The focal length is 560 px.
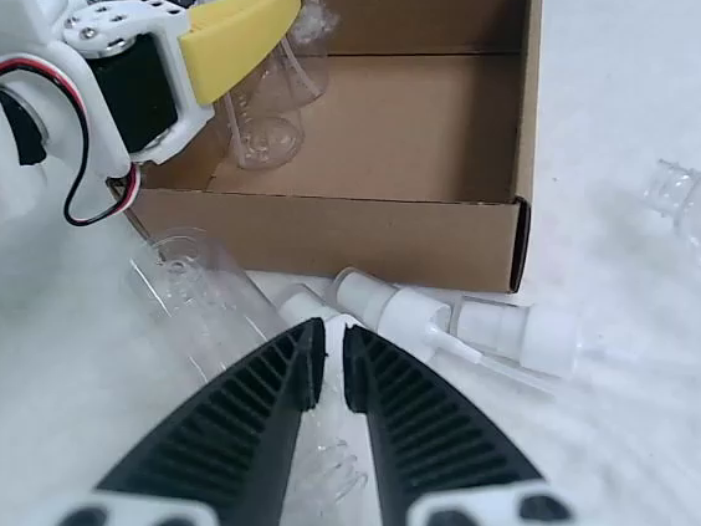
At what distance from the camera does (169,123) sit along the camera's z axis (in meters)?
0.207

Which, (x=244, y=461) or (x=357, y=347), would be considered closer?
(x=244, y=461)

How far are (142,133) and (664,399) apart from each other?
0.224 m

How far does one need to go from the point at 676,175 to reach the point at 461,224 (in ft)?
0.465

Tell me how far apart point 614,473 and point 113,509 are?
0.194 m

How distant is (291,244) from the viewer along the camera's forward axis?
0.265m

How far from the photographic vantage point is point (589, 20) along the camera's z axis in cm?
38.4

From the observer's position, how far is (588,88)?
34.0 centimetres

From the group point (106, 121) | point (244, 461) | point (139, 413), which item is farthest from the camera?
point (139, 413)

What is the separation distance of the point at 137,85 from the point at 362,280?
0.410 feet

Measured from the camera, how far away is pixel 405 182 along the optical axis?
325 millimetres

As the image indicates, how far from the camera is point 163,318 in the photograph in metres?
0.273

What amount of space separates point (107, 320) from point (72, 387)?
0.036 meters

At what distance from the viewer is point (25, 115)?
173mm

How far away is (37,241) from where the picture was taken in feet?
1.049

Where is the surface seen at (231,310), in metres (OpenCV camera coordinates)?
(-0.056, 0.022, 0.265)

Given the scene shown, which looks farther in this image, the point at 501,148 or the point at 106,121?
the point at 501,148

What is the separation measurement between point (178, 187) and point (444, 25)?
0.656 ft

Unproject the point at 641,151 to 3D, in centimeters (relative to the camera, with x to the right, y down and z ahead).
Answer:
(15.9, -6.1, 30.4)

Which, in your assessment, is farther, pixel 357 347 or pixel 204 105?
pixel 204 105

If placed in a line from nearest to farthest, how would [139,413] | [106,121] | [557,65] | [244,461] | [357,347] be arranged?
[244,461] < [357,347] < [106,121] < [139,413] < [557,65]

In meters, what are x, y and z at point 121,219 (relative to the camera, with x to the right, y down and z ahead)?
(-0.131, -0.025, 0.323)

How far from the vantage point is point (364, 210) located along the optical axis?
23.0 centimetres
